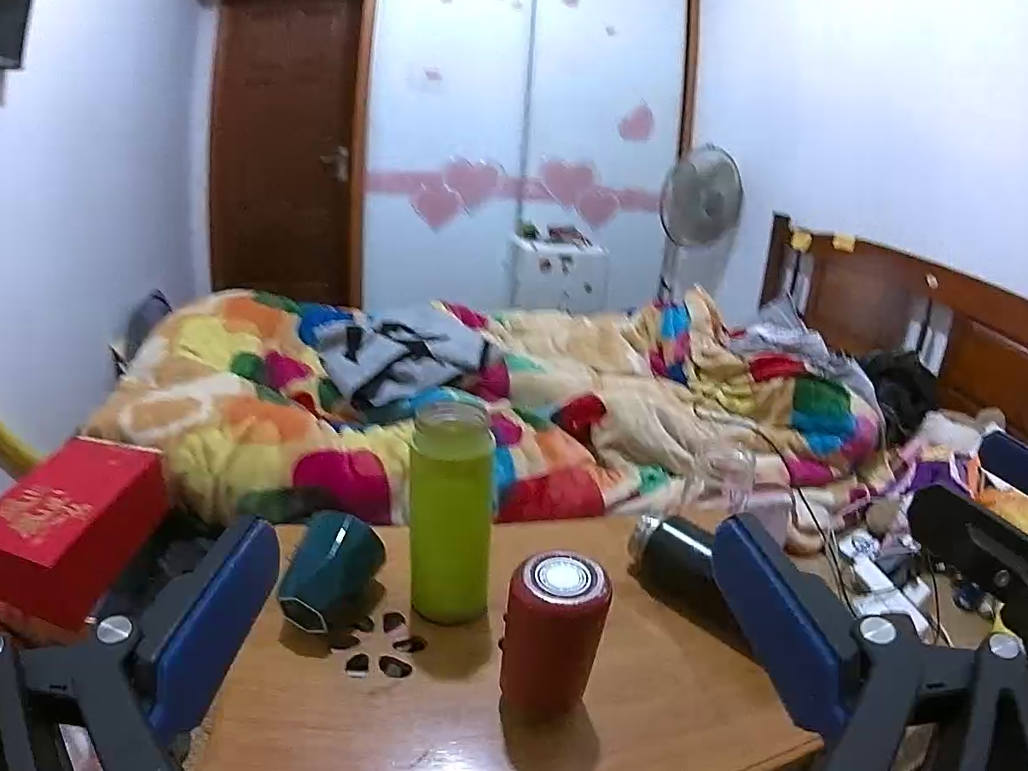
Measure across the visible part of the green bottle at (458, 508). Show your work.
Real size ≈ 6.0 cm
Edges: (409, 508), (492, 509)
Apparent size = √((492 - 409)² + (509 - 508)²) = 83 px
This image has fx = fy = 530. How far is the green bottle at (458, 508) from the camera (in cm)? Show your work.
Distance = focal length · real size / apparent size = 530 · 6.0 / 83 = 38.3 cm
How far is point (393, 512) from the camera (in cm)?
68.6
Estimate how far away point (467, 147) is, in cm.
219.9
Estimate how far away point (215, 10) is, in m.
2.141
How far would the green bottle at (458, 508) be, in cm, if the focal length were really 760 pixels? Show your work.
Distance = focal length · real size / apparent size = 760 · 6.0 / 83 = 54.9 cm
